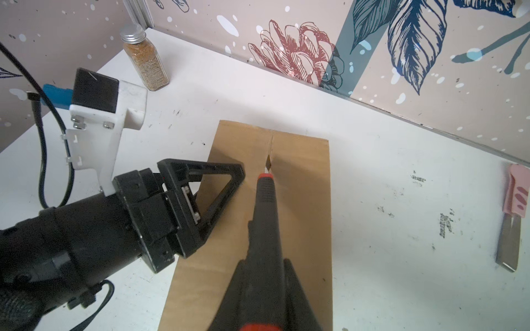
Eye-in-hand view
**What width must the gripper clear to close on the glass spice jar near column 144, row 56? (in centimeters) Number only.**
5.2

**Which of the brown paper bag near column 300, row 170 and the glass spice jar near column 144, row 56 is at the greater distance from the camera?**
glass spice jar

